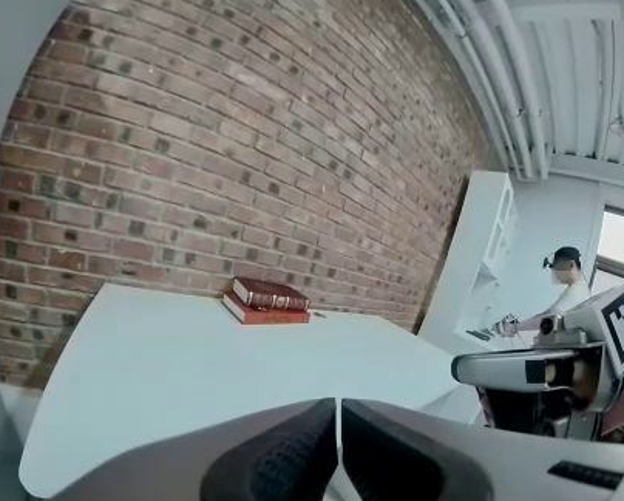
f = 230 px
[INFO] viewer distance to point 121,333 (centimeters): 38.0
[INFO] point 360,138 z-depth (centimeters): 96.5
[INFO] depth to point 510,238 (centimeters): 172.0
